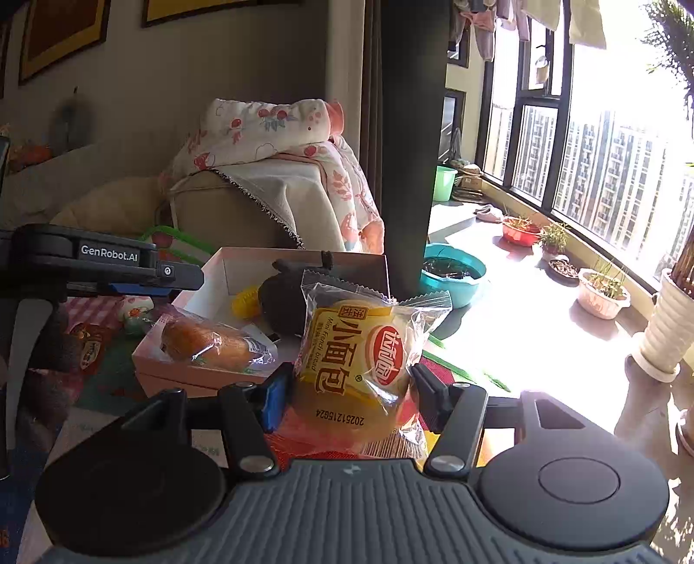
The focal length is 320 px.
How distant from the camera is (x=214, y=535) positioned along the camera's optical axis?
0.037 m

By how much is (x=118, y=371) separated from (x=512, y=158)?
3.328 metres

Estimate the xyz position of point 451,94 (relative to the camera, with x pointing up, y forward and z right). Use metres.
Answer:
(2.121, 2.892, 1.069)

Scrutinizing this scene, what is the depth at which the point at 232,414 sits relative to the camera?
0.074 meters

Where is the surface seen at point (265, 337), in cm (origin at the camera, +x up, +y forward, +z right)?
(-4.4, 30.4, -8.3)

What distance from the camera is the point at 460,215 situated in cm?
254.1

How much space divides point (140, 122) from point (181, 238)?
39.94 inches

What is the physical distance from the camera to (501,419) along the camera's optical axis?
0.077 metres

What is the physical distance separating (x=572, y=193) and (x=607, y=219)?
0.403 metres

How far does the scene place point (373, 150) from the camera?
2.656 feet

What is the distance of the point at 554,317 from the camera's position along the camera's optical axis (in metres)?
1.355

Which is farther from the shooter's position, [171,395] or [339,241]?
[339,241]

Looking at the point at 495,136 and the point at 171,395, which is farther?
the point at 495,136

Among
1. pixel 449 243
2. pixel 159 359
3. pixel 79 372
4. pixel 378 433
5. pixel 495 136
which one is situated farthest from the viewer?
pixel 495 136

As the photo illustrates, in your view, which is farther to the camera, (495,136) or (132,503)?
(495,136)

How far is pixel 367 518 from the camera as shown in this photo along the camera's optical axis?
0.143 feet

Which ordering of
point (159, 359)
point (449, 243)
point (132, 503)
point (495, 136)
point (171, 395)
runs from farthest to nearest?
point (495, 136)
point (449, 243)
point (159, 359)
point (171, 395)
point (132, 503)

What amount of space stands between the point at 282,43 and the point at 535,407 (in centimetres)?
136.9

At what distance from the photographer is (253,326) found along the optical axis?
31.9cm

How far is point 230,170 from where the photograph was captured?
465 millimetres

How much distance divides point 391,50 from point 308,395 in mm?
957

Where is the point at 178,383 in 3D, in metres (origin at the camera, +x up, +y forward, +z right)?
(-0.065, 0.201, -0.124)

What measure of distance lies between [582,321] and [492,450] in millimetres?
1529
